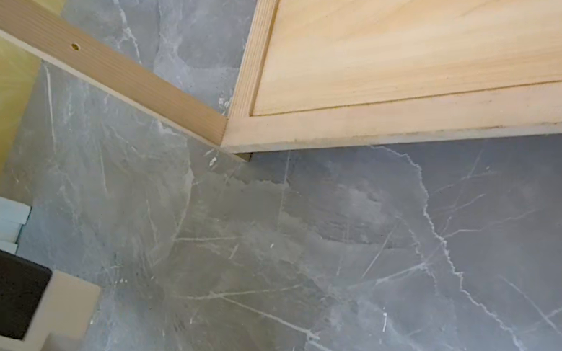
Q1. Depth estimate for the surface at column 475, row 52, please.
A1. Around 23.4 cm.

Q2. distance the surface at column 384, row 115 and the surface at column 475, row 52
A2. Around 5.4 cm, point to point.

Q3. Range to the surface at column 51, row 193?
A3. 54.3 cm or so.

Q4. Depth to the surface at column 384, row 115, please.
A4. Estimated at 25.5 cm.

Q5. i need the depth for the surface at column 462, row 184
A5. About 23.5 cm from the camera.

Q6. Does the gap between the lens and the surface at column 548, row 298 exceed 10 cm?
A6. Yes.

